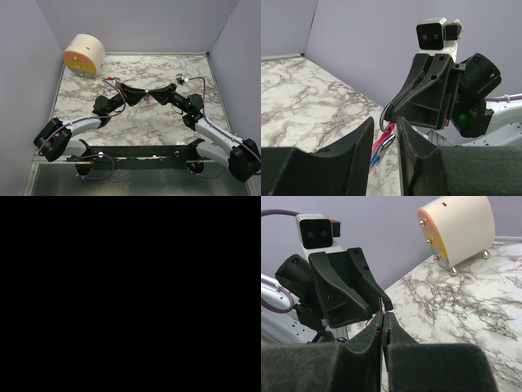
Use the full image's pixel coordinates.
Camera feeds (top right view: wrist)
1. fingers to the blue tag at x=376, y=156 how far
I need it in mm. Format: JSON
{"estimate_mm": 47}
